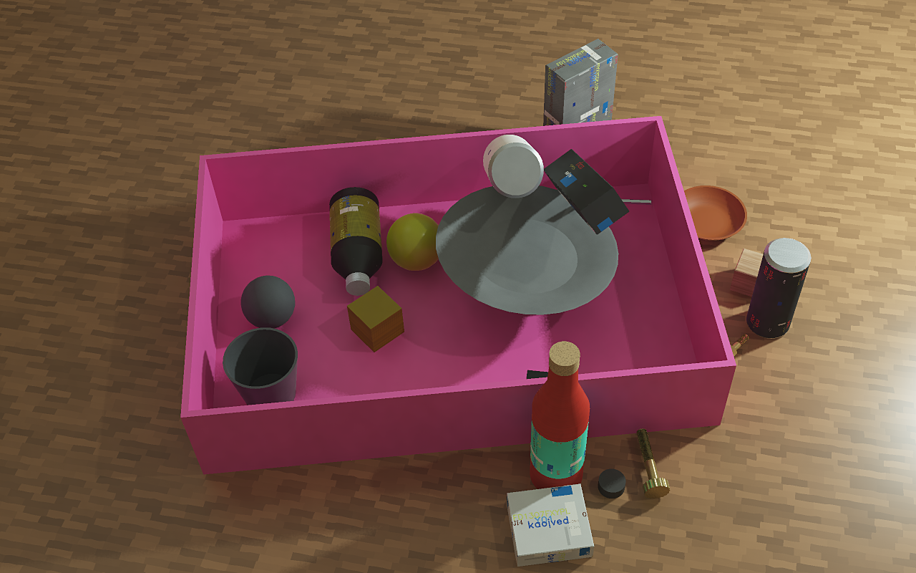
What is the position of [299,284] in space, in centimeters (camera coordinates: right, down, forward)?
(-20.5, -0.2, 148.4)

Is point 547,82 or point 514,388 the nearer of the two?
point 514,388

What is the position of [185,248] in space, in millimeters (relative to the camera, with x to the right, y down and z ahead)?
(-365, -50, 1533)

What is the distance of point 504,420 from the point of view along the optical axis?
4.212ft

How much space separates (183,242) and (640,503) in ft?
2.295

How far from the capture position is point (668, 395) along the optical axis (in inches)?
50.14

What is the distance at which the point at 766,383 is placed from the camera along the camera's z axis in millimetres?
1368

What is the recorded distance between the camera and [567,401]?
1.156 metres

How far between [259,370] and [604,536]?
455 millimetres

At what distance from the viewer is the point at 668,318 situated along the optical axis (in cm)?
143.1

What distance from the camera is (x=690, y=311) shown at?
139.8 centimetres

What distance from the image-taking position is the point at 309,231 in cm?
154.2

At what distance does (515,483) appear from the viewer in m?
1.294

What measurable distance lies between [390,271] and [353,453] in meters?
0.282

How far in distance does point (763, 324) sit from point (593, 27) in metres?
0.633

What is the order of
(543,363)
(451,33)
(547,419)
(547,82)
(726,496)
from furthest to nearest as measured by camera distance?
(451,33), (547,82), (543,363), (726,496), (547,419)

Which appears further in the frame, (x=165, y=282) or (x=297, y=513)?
(x=165, y=282)
